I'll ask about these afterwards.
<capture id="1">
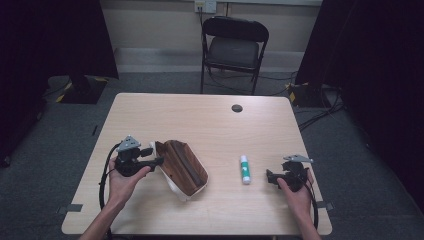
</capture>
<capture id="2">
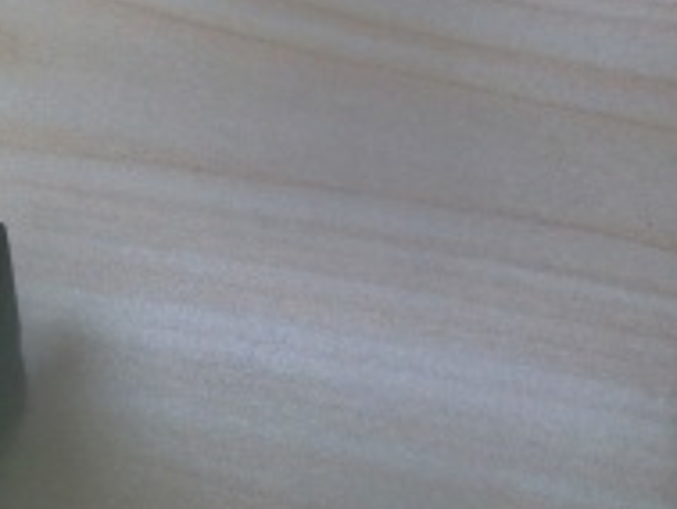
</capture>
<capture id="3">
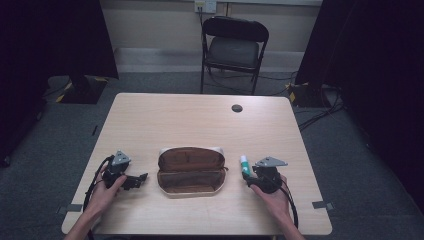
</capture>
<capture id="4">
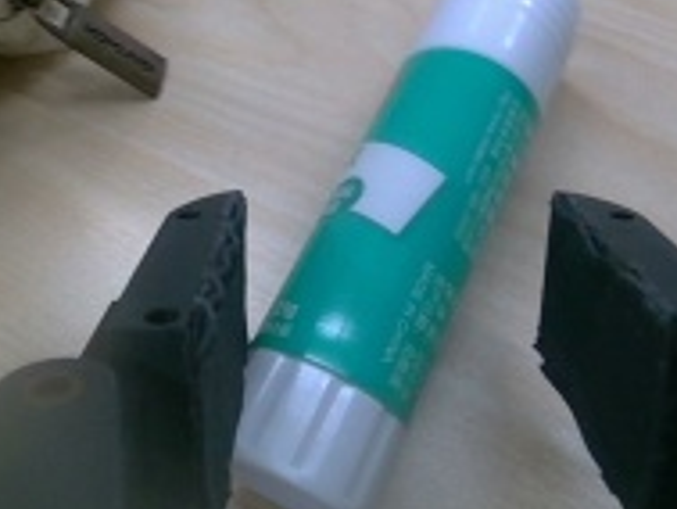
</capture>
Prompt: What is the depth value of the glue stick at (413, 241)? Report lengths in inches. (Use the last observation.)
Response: 4.4

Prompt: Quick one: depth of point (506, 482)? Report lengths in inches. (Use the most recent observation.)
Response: 4.7

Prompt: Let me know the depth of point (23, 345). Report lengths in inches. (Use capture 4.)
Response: 5.1

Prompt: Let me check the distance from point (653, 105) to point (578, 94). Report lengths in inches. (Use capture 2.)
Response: 0.4

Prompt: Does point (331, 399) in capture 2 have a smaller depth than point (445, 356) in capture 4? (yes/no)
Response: Yes

